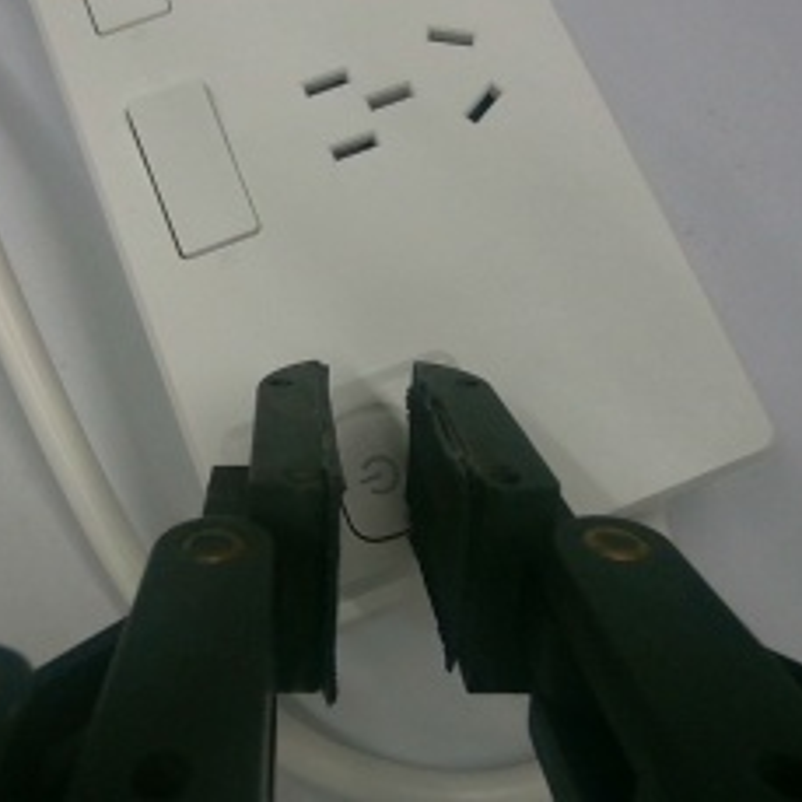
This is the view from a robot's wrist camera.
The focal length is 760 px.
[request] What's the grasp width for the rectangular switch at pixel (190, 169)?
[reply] Something like 1.4 centimeters.
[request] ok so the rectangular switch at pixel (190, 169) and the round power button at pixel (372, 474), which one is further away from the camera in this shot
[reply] The rectangular switch, by depth.
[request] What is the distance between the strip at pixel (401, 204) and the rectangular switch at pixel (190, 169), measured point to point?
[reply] About 3.5 centimeters, straight-line.
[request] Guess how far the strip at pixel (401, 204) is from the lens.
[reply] Around 12.4 centimeters.
